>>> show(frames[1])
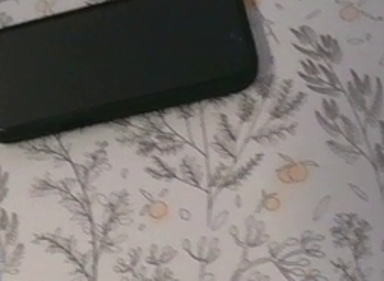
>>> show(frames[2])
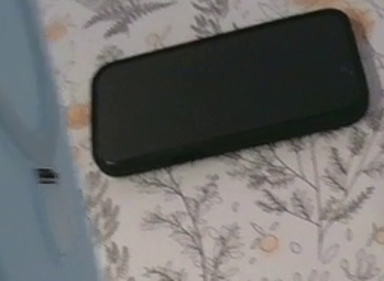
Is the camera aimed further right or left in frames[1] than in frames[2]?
right
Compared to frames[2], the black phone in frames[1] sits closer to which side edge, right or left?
left
